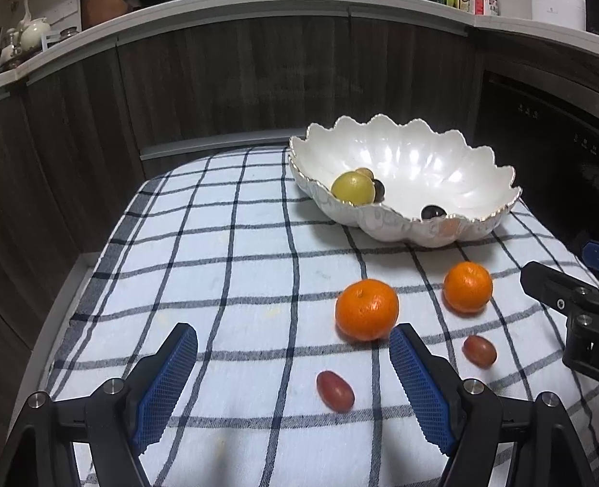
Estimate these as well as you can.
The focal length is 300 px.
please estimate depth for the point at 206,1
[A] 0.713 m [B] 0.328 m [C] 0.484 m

C

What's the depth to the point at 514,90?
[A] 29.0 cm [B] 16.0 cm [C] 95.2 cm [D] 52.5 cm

D

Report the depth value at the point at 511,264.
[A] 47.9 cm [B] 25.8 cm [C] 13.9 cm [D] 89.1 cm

B

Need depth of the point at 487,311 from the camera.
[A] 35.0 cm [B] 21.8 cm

B

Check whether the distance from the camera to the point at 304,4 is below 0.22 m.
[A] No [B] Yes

A

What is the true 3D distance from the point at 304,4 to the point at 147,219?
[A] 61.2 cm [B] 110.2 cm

A

